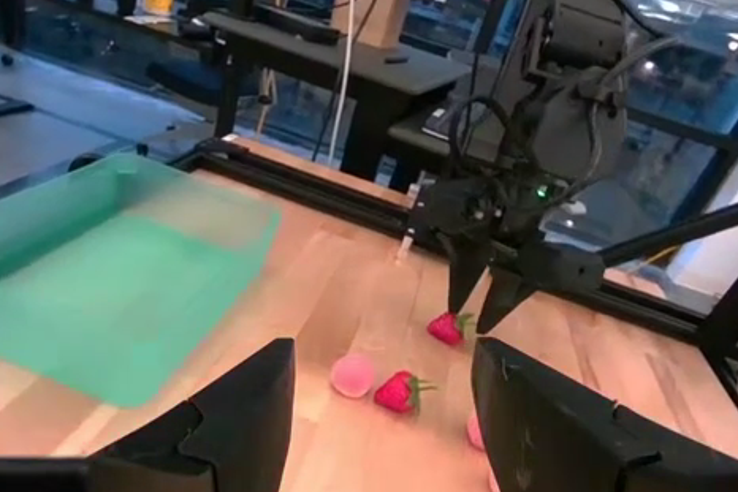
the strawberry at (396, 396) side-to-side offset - right 3.3 cm
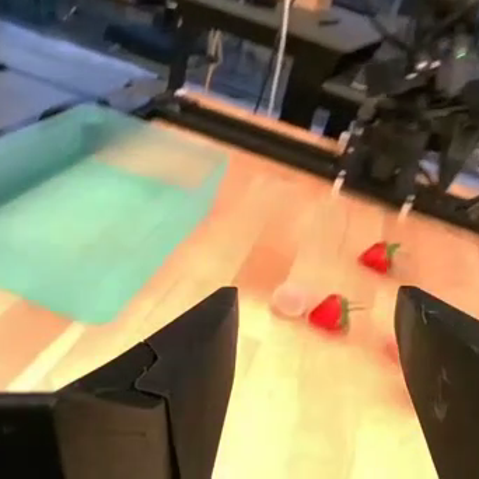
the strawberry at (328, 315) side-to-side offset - right 3.4 cm
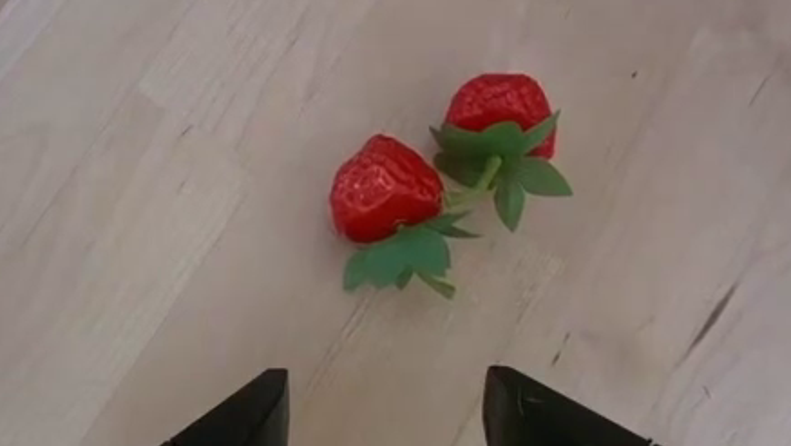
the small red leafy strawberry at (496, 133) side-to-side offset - right 3.6 cm
